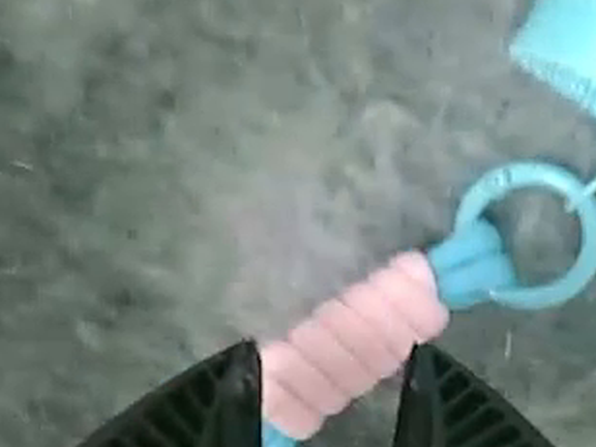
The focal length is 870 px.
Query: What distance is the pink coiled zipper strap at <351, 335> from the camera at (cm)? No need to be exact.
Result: Looks like 14 cm.
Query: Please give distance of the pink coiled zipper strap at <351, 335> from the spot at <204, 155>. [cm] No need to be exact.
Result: 4 cm or so.
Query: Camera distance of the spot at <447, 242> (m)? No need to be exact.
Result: The spot at <447, 242> sits about 0.14 m away.
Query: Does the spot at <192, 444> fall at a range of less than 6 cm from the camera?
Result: no
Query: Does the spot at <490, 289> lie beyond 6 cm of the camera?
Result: yes
